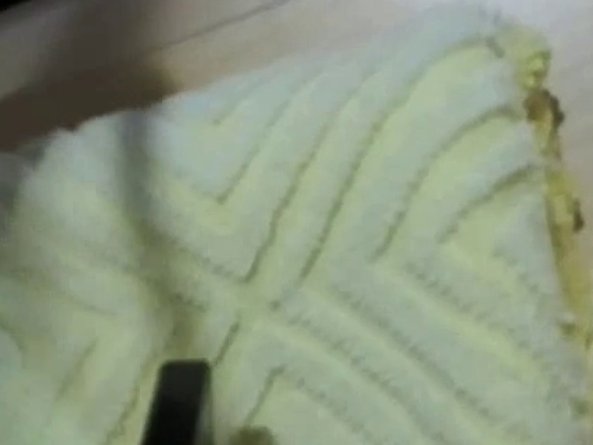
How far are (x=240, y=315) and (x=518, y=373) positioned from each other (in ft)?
0.16

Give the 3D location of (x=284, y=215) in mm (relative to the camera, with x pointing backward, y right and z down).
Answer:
(-181, -2, -1)

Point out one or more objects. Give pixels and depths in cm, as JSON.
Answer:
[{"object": "yellow towel", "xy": [20, 345], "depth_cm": 18.9}]

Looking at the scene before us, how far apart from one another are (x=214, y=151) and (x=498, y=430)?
71 millimetres

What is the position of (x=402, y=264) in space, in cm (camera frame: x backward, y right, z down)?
(-17.5, 1.8, 0.7)

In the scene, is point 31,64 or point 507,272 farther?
point 31,64

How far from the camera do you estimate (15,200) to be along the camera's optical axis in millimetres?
194

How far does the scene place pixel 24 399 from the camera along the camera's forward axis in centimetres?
18.7

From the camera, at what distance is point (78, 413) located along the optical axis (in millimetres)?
185

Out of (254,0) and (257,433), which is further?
(254,0)

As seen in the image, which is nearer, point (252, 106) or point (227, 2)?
point (252, 106)

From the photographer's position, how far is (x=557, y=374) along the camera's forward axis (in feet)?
0.55

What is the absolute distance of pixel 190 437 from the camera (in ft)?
0.44

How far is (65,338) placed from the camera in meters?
0.19

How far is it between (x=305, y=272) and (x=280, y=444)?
0.101ft

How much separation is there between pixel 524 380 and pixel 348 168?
0.05 metres

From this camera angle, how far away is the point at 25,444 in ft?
0.61

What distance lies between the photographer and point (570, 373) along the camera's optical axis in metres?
0.17
